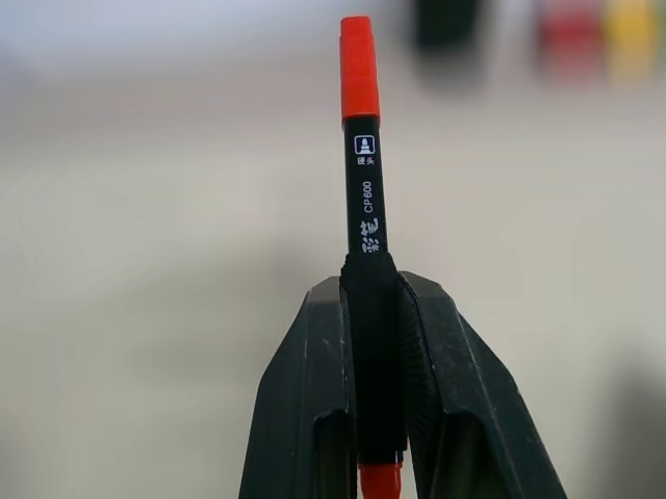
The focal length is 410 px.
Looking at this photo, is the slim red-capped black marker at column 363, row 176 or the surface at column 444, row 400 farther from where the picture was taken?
the slim red-capped black marker at column 363, row 176
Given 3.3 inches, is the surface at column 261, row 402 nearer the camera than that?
yes
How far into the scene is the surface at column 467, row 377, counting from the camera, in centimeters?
~6.3 centimeters
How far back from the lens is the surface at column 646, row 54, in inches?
~13.5 inches
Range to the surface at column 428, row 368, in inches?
~2.6 inches
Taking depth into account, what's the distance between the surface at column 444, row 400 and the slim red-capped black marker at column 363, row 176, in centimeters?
~6.0 centimeters
